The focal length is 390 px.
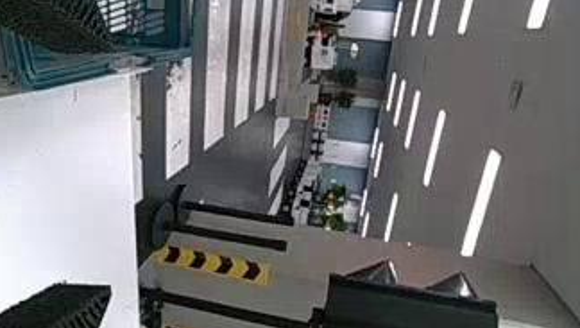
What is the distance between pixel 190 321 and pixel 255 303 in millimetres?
517

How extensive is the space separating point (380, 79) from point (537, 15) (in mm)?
10871

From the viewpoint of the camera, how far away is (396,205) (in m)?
8.774

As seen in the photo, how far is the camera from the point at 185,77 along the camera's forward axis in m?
2.702

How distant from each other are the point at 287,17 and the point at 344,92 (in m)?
8.328

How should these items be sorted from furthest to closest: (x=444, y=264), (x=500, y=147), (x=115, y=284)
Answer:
(x=500, y=147)
(x=444, y=264)
(x=115, y=284)

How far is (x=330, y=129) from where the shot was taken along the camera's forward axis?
14932 millimetres

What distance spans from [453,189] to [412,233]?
1975 mm

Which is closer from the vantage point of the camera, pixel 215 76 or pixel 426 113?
pixel 215 76

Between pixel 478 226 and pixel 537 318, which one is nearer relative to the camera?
pixel 537 318

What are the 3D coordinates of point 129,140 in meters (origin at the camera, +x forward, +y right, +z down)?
(0.656, -0.279, -0.041)

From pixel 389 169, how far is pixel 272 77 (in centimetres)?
539.9

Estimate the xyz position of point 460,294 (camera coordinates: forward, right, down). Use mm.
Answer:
(1854, 788, 608)

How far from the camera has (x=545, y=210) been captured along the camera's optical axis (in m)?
3.022

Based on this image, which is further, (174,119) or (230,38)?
(230,38)

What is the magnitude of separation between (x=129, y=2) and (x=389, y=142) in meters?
11.142

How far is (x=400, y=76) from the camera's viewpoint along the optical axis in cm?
1133.2

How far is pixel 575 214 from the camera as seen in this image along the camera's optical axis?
8.764 feet

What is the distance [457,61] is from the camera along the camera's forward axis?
19.433 ft

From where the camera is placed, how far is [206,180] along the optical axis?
354.5cm

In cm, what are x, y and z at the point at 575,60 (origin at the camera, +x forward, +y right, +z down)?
(295.7, 204.4, -74.8)

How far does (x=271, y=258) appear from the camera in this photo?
2.751 metres

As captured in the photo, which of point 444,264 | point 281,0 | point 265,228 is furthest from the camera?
point 281,0
